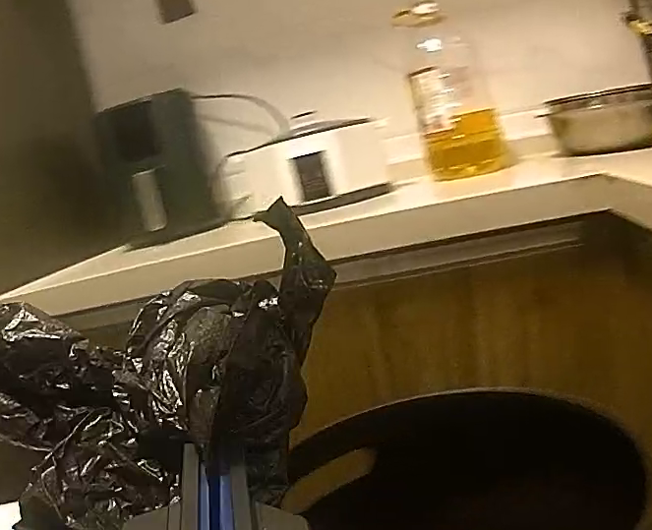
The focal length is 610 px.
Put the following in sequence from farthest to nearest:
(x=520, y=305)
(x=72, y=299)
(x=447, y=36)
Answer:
(x=447, y=36)
(x=72, y=299)
(x=520, y=305)

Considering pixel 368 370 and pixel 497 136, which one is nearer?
pixel 368 370

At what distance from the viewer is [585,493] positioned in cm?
33.1

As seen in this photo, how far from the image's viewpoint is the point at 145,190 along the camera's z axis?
3.725 ft

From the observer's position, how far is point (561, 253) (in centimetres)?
78.1

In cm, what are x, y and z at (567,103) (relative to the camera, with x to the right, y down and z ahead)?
(46.5, -30.5, 106.2)

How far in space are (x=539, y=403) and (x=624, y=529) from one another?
0.347 feet

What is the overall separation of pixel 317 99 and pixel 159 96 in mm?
351

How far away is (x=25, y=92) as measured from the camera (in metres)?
1.130

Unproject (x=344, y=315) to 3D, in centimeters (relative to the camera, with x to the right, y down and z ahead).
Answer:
(2.6, 6.9, 84.8)

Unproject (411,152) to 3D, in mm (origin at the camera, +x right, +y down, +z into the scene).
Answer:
(193, -247, 1325)

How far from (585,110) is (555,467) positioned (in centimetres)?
86.5

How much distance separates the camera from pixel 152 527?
95 mm

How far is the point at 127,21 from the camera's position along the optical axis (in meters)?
1.366

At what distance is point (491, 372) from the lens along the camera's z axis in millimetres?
828

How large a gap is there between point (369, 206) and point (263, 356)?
0.786 meters

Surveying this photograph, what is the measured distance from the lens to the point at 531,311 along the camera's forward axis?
2.634 feet

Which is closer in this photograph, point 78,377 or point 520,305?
point 78,377

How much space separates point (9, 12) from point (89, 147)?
0.385m

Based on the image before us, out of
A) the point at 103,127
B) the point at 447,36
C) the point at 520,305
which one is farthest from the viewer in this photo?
the point at 103,127

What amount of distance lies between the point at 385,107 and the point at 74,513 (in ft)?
4.178

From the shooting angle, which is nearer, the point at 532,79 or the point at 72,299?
the point at 72,299

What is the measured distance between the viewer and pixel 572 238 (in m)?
0.773
